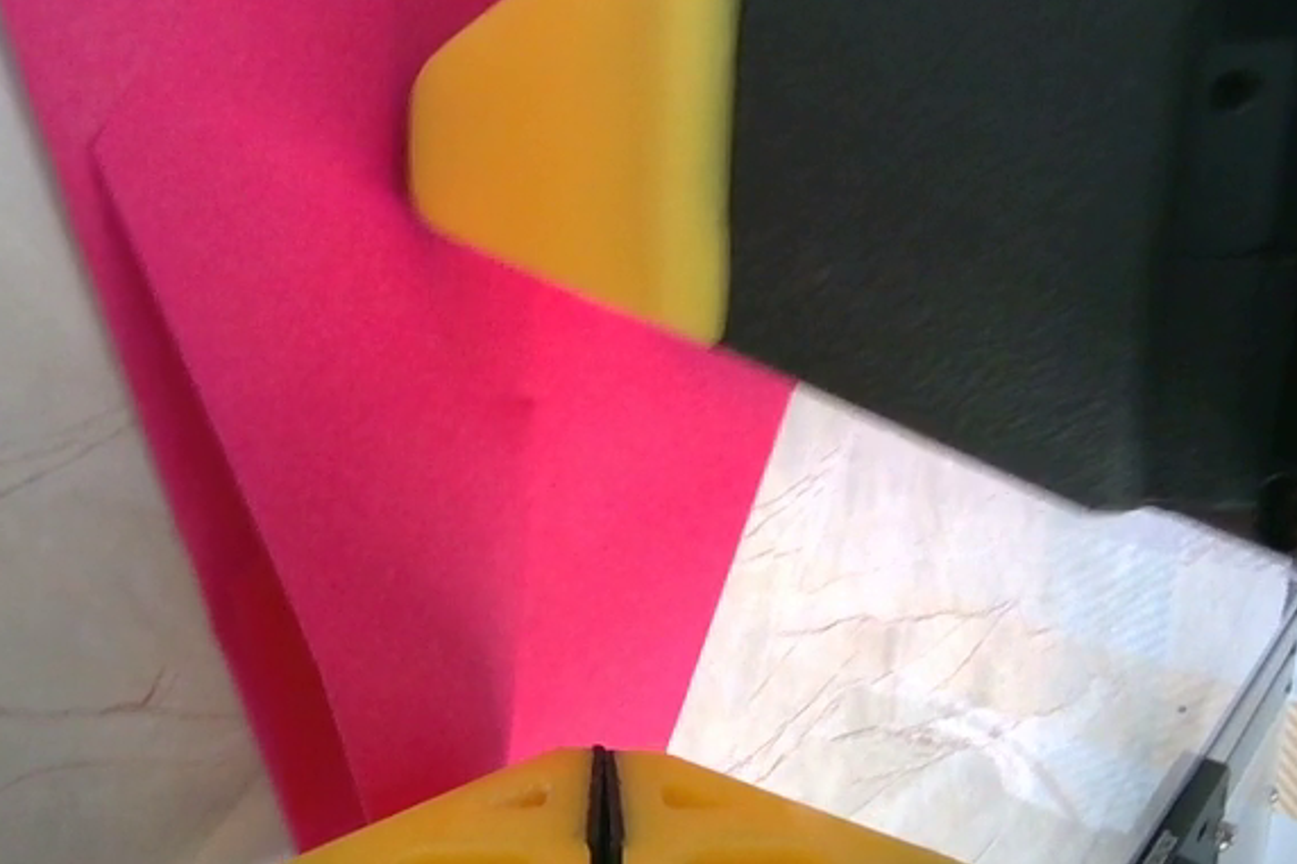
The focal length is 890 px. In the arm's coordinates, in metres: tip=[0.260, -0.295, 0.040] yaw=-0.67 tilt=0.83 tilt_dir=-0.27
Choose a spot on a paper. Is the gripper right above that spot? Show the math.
Paper: pixel (407, 456)
Where the gripper would land: (474, 728)
Gap right in the picture: about -0.008 m
Gap up in the picture: about 0.034 m
Picture right, in the arm's axes = (cos(yaw), sin(yaw)) = (cos(-0.67), sin(-0.67)) = (0.784, -0.621)
Picture up, in the arm's axes = (-sin(yaw), cos(yaw)) = (0.621, 0.784)
Move = gap right * picture right + gap up * picture up = -0.008 * (0.784, -0.621) + 0.034 * (0.621, 0.784) = (0.015, 0.032) m
Target = tip + move = (0.260, -0.295) + (0.015, 0.032) = (0.275, -0.263) m
Length of the move = sqrt(0.015^2 + 0.032^2) = 0.035 m
Lined up (within 0.02 m)? 0.035 >= 0.02, so no
